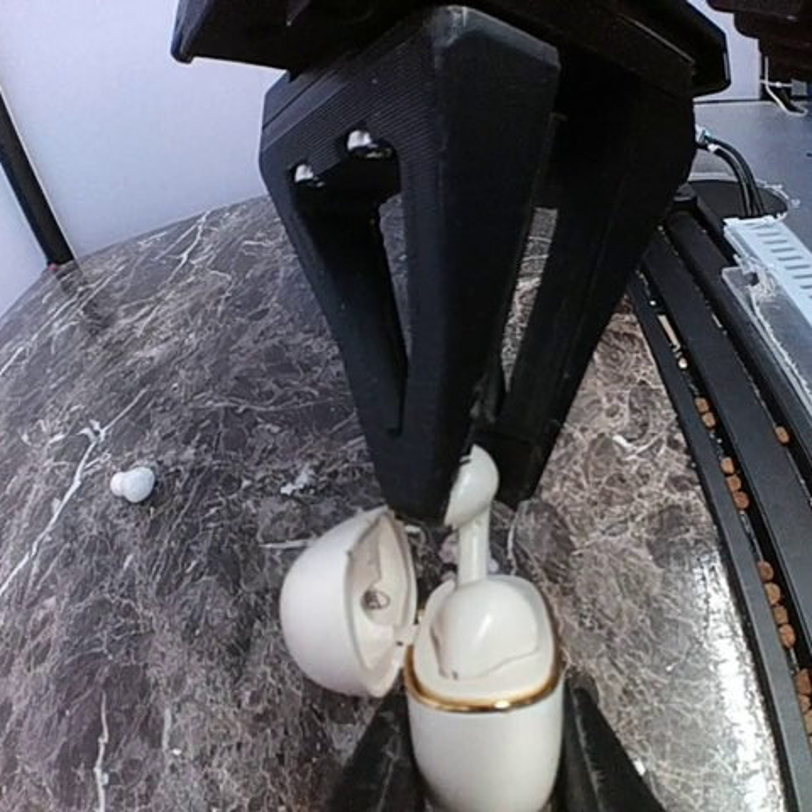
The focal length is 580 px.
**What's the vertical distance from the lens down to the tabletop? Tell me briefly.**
The lens's height over the tabletop is 17.8 cm.

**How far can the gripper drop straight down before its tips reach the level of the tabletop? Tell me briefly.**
To bring its tips level with the tabletop, the hand must descend 7.7 cm.

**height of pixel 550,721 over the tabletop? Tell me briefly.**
Pixel 550,721 is 10.2 cm above the tabletop.

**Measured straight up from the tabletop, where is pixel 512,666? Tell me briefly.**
Measured up from the tabletop, pixel 512,666 is at 10.5 cm.

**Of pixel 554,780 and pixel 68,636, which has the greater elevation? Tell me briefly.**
The one that's higher is pixel 554,780.

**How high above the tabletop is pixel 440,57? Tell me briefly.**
Measured up from the tabletop, pixel 440,57 is at 16.9 cm.

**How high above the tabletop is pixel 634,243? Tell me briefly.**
Measured up from the tabletop, pixel 634,243 is at 13.1 cm.

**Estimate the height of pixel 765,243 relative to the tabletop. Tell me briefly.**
Pixel 765,243 is 0.0 cm above the tabletop.

